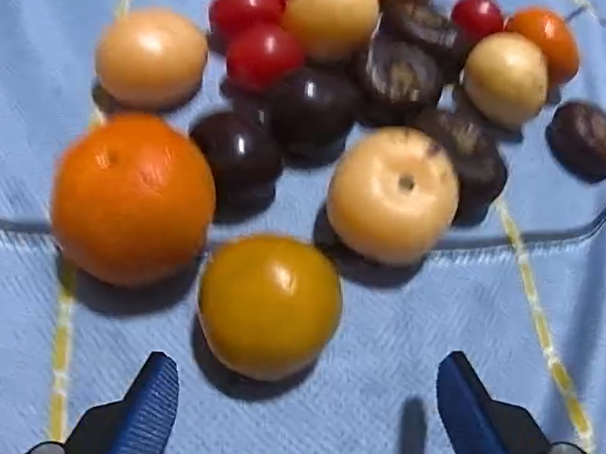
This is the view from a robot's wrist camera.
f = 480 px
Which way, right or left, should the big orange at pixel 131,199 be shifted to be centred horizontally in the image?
Right

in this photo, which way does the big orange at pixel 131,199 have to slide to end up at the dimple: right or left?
Right

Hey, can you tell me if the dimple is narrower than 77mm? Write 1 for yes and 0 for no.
1

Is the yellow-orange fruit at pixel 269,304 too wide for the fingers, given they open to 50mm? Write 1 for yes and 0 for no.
0

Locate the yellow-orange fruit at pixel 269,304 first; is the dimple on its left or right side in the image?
Right

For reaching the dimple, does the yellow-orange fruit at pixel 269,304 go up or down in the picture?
Up

